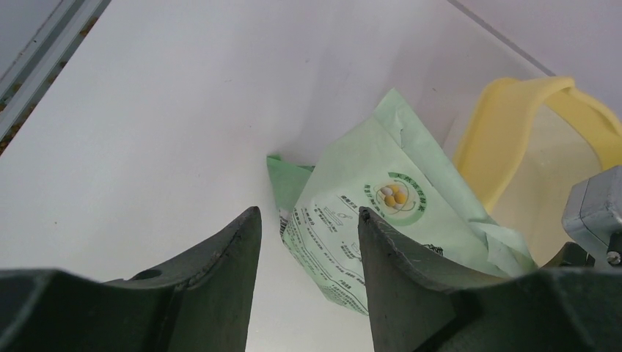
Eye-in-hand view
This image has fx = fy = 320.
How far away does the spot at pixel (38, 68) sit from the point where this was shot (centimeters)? ~34.9 cm
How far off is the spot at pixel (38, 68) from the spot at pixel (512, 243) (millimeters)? ~481 mm
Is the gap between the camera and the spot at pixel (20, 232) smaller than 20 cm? Nope
